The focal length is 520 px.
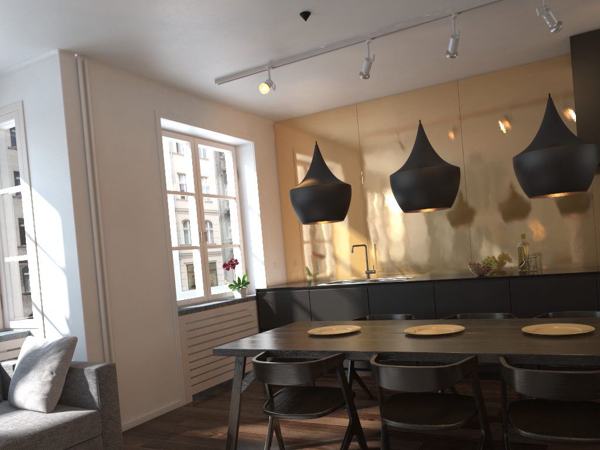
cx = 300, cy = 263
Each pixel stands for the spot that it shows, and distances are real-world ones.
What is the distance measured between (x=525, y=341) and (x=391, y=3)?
2.28m

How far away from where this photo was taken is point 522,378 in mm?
2108

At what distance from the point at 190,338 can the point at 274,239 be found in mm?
1743

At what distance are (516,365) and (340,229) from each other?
2.35 metres

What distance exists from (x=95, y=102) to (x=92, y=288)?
1395 millimetres

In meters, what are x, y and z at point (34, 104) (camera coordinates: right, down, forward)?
(-1.94, -1.17, 3.79)

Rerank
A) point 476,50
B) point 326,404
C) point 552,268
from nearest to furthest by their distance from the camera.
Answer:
point 326,404 < point 476,50 < point 552,268

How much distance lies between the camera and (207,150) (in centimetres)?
5178

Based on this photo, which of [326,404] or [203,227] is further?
[203,227]

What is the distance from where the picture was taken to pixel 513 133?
4860 millimetres

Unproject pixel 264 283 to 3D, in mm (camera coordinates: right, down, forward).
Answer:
(-393, 214, 5741)

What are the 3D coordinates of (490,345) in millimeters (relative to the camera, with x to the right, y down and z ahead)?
(950, 409, 2581)

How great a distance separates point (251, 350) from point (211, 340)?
193 centimetres

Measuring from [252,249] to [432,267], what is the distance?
1951mm

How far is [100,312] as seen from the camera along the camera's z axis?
12.5ft

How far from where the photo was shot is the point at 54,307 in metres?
3.82

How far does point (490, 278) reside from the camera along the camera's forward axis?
4366mm

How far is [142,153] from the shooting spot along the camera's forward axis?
14.0 ft

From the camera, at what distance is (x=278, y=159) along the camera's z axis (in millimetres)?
6109

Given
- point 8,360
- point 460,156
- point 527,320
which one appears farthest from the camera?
point 460,156

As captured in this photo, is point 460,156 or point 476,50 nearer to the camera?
point 476,50

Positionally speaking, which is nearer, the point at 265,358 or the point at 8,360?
the point at 265,358

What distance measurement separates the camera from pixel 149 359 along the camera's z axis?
165 inches
